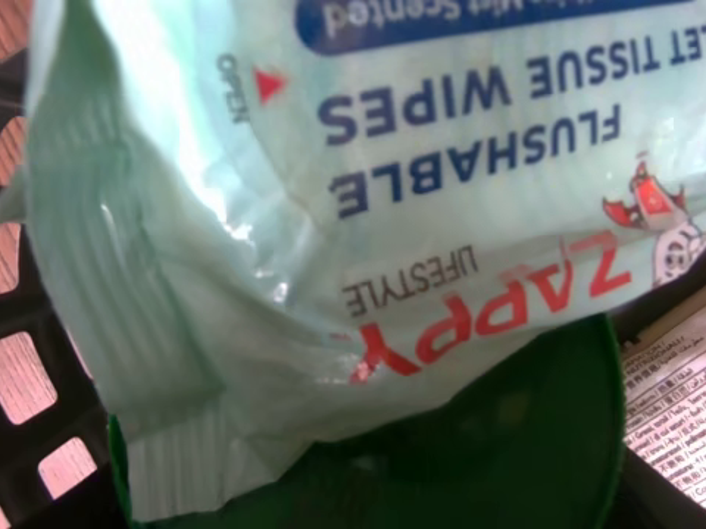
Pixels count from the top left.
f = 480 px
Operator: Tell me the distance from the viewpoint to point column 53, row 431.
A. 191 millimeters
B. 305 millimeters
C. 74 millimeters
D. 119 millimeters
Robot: D.
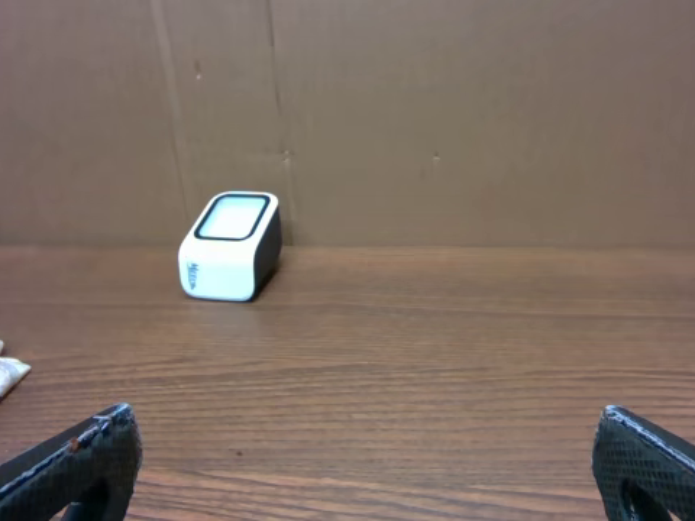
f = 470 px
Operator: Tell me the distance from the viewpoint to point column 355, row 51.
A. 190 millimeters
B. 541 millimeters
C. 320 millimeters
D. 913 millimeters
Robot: B.
